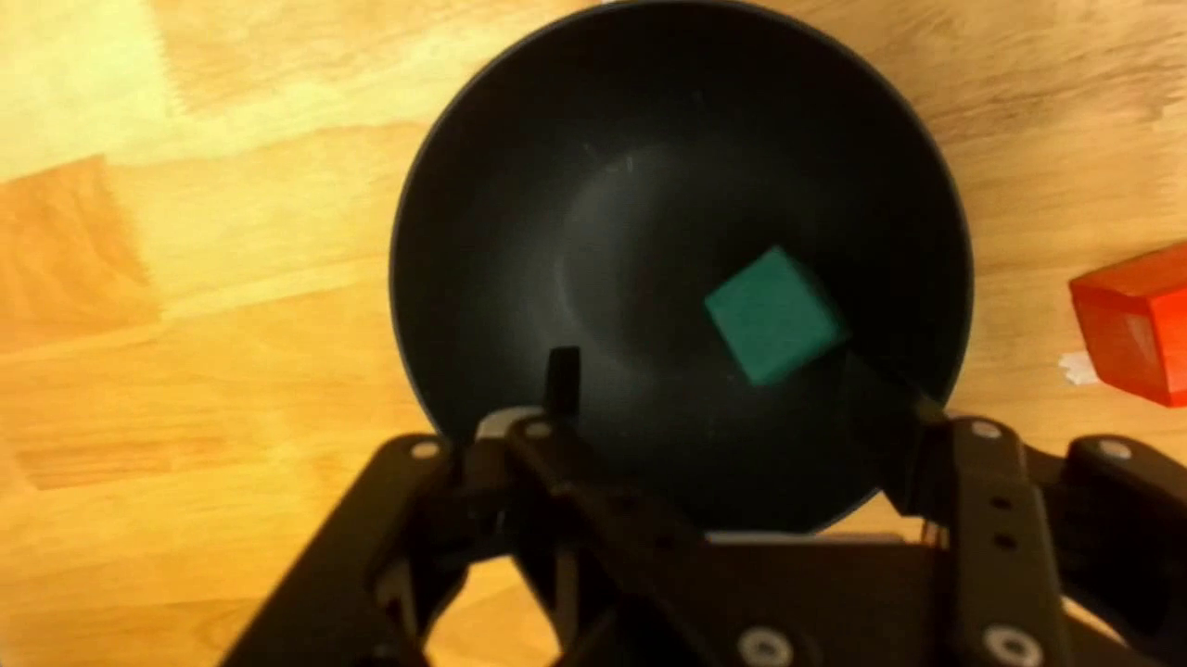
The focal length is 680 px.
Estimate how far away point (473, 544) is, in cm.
11.5
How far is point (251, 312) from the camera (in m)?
0.32
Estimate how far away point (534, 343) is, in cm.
26.7
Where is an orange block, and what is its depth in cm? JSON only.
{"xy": [1131, 295], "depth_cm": 21.3}
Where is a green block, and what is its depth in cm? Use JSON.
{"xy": [776, 318], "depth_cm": 22.6}
